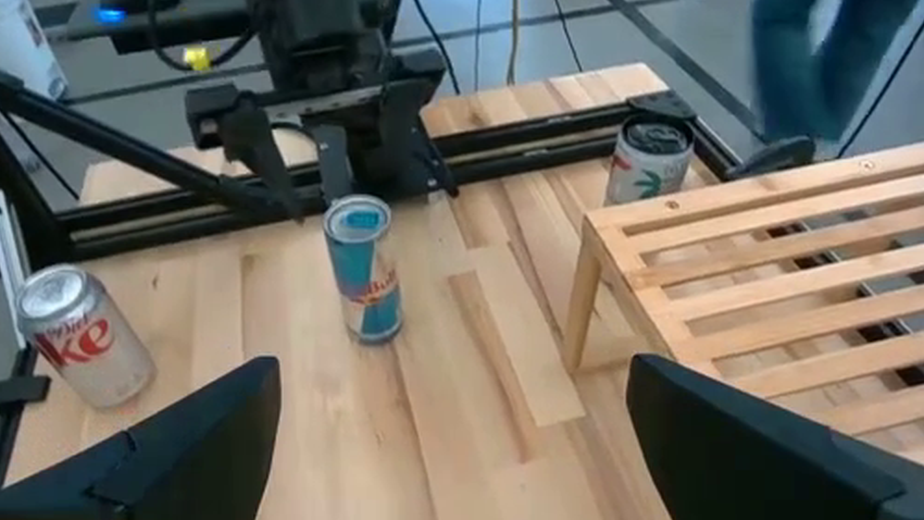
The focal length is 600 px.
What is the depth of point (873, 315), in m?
0.318
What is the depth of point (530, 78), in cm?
244.9
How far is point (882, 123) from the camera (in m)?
2.052
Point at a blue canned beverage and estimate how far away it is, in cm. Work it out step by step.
Position in the image: (358, 217)
Endpoints: (333, 273), (392, 265)
Size in pixels = sqrt((392 - 333)**2 + (273 - 265)**2) = 60 px
Actual size ~ 4.7 cm
Depth = focal length * actual size / size in pixels = 600 * 4.7 / 60 = 47.0 cm
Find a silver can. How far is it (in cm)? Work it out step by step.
Position in the image: (73, 324)
Endpoints: (33, 276), (137, 391)
Size in pixels = sqrt((137 - 33)**2 + (391 - 276)**2) = 155 px
Actual size ~ 12.6 cm
Depth = focal length * actual size / size in pixels = 600 * 12.6 / 155 = 48.8 cm
